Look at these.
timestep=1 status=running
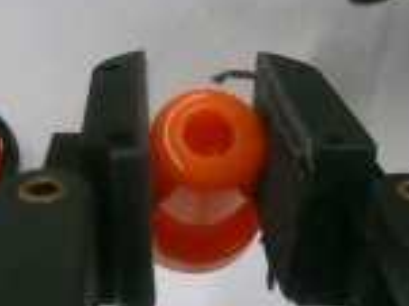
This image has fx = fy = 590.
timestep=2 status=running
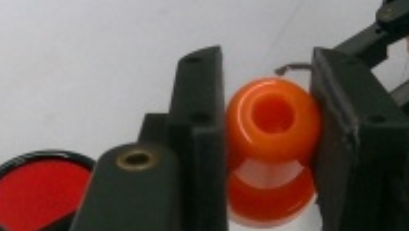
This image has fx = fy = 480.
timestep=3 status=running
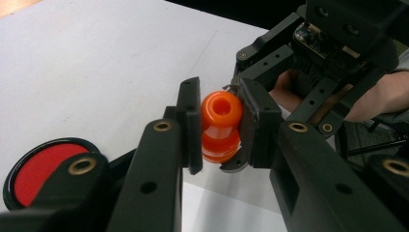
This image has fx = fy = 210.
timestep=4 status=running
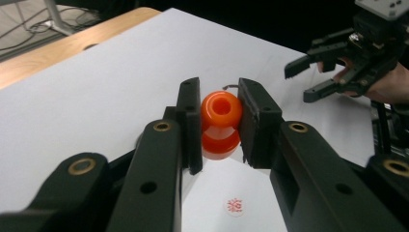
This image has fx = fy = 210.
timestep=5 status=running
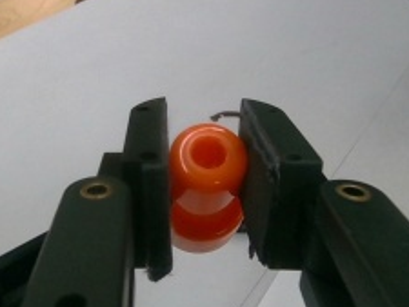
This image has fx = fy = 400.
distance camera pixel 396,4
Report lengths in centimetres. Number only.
48.1
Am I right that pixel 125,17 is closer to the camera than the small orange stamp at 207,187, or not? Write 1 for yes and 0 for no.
0
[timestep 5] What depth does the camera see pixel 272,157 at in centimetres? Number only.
8.8
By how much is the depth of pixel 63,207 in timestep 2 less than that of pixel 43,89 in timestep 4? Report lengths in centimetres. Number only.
7.6
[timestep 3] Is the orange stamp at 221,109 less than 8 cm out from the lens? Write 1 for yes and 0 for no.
0
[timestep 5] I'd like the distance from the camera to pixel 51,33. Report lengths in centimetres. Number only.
35.4
